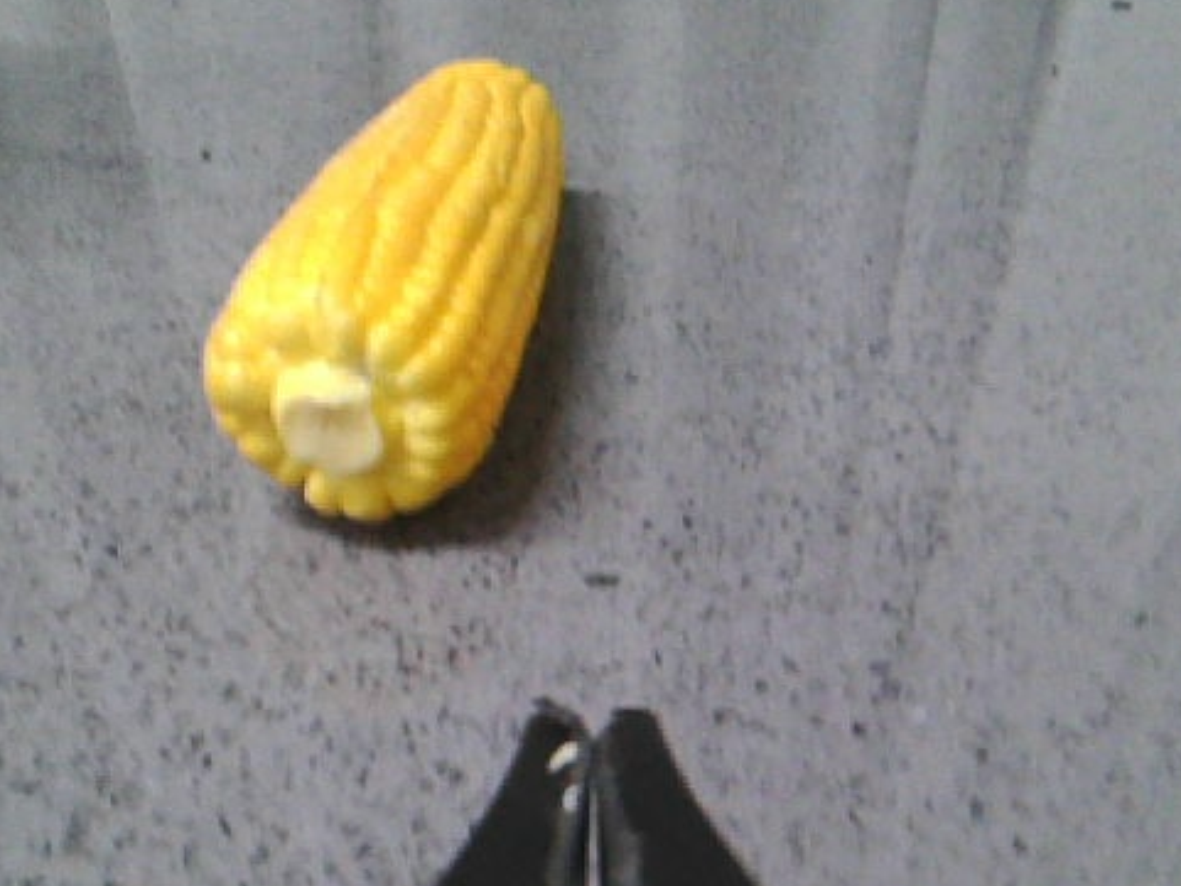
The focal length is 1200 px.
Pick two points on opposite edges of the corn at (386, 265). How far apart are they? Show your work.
True span ≈ 5.1 cm
Endpoints: (300, 200), (517, 364)
Apparent span = √((517 − 300)² + (364 − 200)²) = 272 px
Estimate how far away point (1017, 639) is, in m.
0.200
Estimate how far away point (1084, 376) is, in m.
0.268
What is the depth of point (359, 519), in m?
0.220
